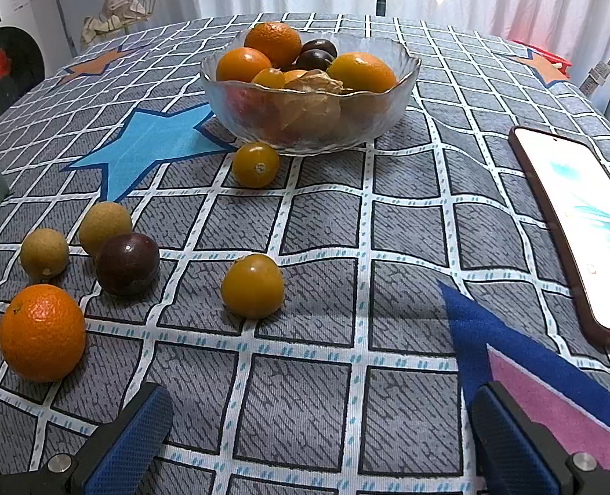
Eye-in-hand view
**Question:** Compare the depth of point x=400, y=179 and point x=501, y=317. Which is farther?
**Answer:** Point x=400, y=179.

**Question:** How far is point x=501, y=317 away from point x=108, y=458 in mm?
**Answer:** 137 millimeters.

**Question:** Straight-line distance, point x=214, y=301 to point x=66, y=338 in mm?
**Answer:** 60 millimeters.

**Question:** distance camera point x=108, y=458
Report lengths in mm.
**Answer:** 63 millimeters.

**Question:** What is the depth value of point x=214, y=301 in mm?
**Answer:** 133 millimeters.

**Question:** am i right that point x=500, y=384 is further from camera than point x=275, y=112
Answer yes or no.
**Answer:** No.

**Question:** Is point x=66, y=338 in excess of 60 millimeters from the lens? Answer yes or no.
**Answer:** Yes.

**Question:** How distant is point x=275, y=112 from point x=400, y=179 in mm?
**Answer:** 73 millimeters.

